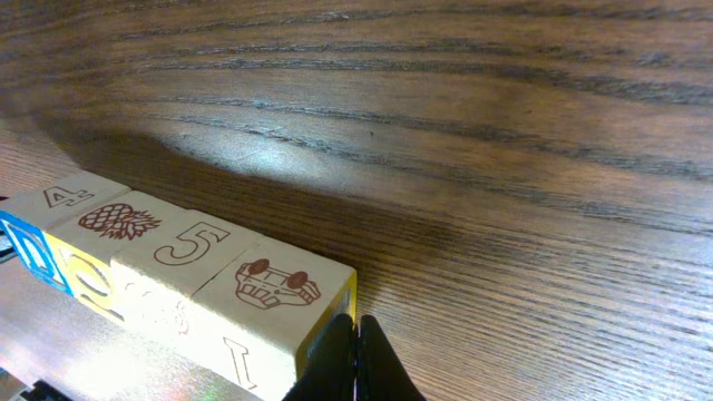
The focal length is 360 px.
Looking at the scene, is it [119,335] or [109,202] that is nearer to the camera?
[109,202]

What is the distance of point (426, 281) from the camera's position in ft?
0.296

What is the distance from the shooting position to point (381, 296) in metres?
0.100

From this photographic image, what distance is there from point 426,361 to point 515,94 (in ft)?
0.253

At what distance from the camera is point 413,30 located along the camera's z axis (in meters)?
0.066

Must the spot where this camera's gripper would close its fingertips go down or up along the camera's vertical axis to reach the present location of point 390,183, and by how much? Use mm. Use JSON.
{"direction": "up", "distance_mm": 38}

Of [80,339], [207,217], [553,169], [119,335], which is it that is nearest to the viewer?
[553,169]

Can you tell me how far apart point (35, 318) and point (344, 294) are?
0.331 meters

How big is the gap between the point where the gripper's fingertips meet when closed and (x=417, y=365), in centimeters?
2.7

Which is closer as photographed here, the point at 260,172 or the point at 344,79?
the point at 344,79

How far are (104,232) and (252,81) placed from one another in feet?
0.224

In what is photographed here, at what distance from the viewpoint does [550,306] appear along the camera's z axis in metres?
0.078

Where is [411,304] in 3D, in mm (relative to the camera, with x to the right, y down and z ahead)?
(15, 28, 96)

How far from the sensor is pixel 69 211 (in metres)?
0.118

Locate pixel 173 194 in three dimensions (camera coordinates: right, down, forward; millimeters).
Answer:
(-62, -2, 123)

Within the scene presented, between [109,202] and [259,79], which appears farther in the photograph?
[109,202]

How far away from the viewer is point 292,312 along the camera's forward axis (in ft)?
0.278

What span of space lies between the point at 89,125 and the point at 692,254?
170 mm

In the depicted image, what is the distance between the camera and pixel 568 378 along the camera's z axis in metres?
0.084

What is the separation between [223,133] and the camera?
0.099 m

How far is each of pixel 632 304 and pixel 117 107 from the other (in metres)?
0.147

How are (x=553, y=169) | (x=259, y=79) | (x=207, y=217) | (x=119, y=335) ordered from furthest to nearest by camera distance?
(x=119, y=335), (x=207, y=217), (x=259, y=79), (x=553, y=169)

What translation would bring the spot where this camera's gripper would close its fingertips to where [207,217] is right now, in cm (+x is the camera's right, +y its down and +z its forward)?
(-4.6, -2.9, 2.1)

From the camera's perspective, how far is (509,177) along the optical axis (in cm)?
7.0

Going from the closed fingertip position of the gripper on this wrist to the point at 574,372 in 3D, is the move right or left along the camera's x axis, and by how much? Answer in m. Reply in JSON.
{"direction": "right", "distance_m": 0.051}

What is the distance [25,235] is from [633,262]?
0.169m

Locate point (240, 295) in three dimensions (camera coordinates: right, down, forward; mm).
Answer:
(-28, 24, 89)
